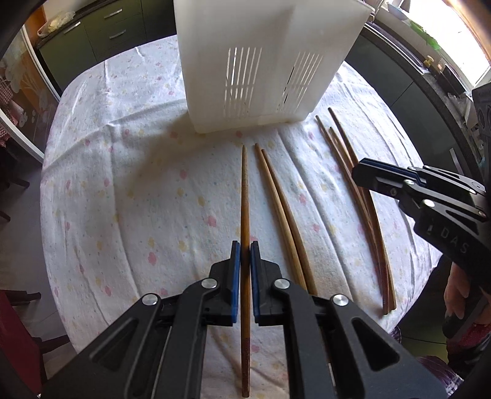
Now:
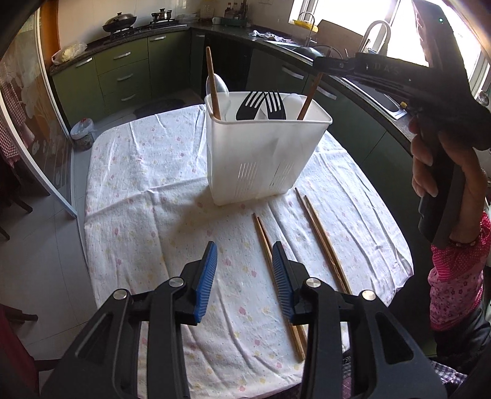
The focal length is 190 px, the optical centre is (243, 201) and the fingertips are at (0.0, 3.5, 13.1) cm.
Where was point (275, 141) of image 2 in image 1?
[287, 14]
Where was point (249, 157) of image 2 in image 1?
[242, 36]
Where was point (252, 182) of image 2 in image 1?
[251, 91]
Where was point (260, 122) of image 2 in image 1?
out of view
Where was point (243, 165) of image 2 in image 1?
[234, 53]
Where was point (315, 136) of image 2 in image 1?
[350, 23]
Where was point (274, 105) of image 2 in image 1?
out of view
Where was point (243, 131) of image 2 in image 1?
out of view
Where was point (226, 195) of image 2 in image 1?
[211, 115]
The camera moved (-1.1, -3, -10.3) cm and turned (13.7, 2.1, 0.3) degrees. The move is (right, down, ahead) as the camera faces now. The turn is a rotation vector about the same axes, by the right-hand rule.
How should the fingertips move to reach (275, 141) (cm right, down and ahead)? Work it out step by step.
Same point in image 1: (287, 14)
Lens distortion: too large to triangulate
Estimated depth ≈ 19.6 cm
Right of the camera ≈ 3.4 cm
Down from the camera ≈ -6.4 cm
Offset = (right, down, depth) - fingertips = (3.4, -6.4, 19.6) - (0.0, 3.5, 13.1) = (3.4, -9.9, 6.5) cm
If I closed now, would that point be between the fingertips? no
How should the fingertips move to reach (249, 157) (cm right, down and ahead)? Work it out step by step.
Same point in image 1: (242, 36)
Lens distortion: too large to triangulate
Estimated depth ≈ 20.8 cm
Right of the camera = (x - centre x) × depth / focal length = (249 - 243) × 20.8 / 190 = 0.7 cm
Down from the camera = (y - centre y) × depth / focal length = (157 - 201) × 20.8 / 190 = -4.8 cm
Offset = (right, down, depth) - fingertips = (0.7, -4.8, 20.8) - (0.0, 3.5, 13.1) = (0.7, -8.3, 7.7) cm
If I closed now, would that point be between the fingertips? no
